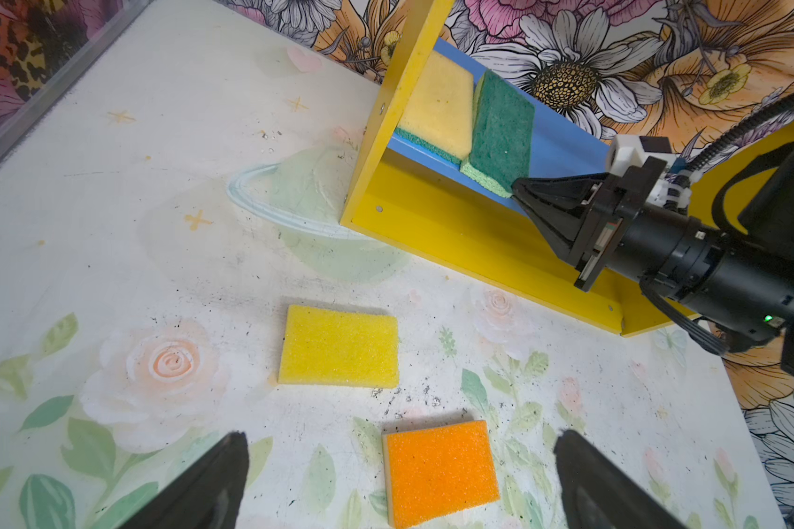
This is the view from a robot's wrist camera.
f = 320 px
(1) How far does the arm still need to advance before the fingertips are even with the yellow sponge at (339, 348)? Use a full sentence.
Solution: For the fingertips to be even with the yellow sponge at (339, 348), the arm must advance 18.6 centimeters.
(2) How much should the hand move in the plane perpendicular to the gripper's axis to point right at the orange sponge at (440, 473)? Use a full sentence.
Solution: To point right at the orange sponge at (440, 473), I need to shift 3.7 centimeters right and 21.0 centimeters down.
(3) I need to line up with the yellow sponge at (339, 348). How far sideways? Use a full sentence.
Solution: In the left-right direction, the yellow sponge at (339, 348) is displaced from the claw by 6.0 centimeters left.
(4) Is the orange sponge at (440, 473) beyond where the jaws end up after a 30 centimeters advance along their pointing direction? Write 1 for yes and 0 for no.
Solution: 0
